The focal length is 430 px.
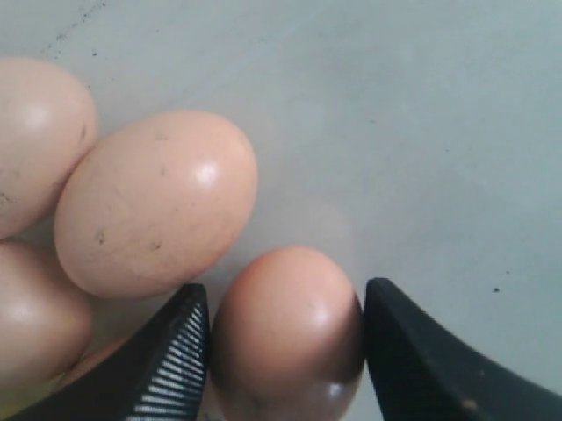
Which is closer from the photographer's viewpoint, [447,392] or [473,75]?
[447,392]

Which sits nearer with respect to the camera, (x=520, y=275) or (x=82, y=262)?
(x=82, y=262)

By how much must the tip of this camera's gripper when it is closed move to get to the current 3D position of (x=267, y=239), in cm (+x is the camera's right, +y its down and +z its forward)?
(-0.5, -1.9, 2.2)

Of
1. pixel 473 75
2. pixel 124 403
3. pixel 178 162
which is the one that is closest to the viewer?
pixel 124 403

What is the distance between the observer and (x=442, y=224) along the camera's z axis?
0.440 ft

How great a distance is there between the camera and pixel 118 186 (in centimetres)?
9.7

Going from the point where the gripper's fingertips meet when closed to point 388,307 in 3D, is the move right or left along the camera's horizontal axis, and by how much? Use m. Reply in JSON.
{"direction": "right", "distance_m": 0.023}

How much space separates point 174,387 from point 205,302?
0.027 meters

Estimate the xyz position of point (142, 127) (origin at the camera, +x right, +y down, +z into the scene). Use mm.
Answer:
(-32, -16, 103)

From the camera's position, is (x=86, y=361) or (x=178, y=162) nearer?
(x=178, y=162)

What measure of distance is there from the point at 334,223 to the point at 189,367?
0.062m

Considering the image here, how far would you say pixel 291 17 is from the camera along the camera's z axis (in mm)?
124

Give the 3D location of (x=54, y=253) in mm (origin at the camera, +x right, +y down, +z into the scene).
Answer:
(-73, 20, 143)

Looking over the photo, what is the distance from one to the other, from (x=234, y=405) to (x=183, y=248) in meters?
0.039

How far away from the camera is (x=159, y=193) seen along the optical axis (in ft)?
0.316

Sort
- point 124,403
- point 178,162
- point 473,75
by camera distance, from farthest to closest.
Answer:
1. point 473,75
2. point 178,162
3. point 124,403

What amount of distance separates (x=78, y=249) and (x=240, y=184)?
0.040 metres

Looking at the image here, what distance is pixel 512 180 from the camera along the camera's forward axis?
0.128 meters

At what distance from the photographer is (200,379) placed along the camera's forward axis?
0.107m

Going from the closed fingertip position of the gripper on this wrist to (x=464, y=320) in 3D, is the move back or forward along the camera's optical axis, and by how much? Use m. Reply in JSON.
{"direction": "forward", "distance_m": 0.021}

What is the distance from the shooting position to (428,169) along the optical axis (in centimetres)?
13.0

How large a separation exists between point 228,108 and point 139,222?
51 mm

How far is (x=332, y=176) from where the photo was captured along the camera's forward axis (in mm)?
134

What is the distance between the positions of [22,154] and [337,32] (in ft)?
0.289

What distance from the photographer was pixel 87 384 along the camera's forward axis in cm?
7.2

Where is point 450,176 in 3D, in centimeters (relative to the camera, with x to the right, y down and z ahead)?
(5.1, -0.5, 13.0)

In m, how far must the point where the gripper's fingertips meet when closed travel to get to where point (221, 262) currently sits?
0.035
